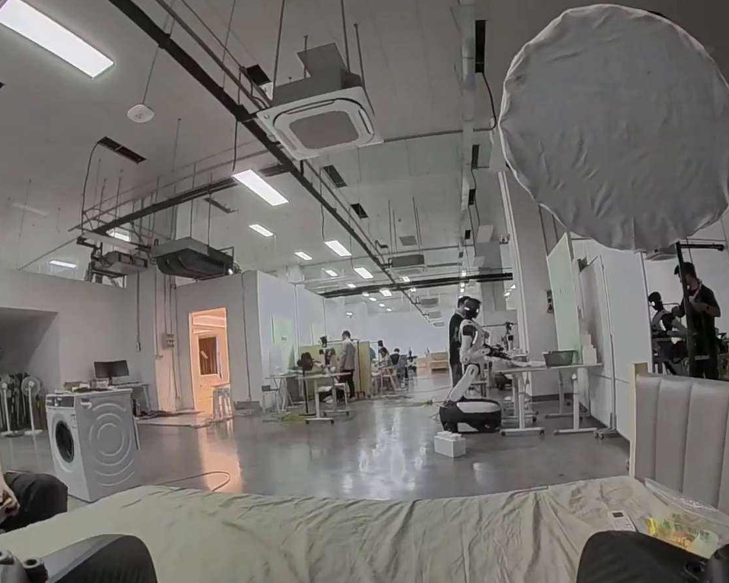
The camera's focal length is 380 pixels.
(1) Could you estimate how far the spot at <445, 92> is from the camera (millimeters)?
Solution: Maybe 5630 mm.
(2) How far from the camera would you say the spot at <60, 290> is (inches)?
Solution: The spot at <60, 290> sits about 229.5 in away.
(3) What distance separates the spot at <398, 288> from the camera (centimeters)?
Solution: 763.9 cm or so.
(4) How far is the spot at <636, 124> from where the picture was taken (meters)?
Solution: The camera is 0.880 m from the spot at <636, 124>.
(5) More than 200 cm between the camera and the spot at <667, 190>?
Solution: Nope.
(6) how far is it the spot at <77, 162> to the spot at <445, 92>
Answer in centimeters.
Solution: My estimate is 681.4 cm.
